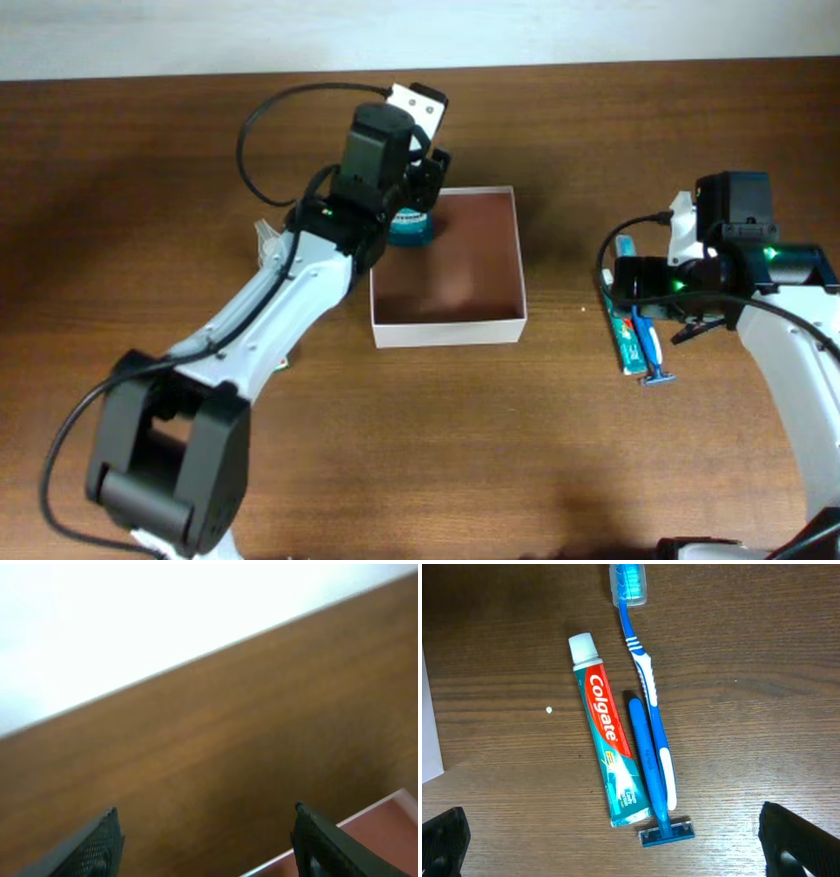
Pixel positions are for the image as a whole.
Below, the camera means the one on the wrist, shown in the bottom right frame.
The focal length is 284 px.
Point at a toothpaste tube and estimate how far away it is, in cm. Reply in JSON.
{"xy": [608, 738], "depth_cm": 20.0}
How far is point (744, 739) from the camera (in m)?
0.21
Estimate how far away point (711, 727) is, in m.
0.21
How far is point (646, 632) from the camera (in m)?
0.21
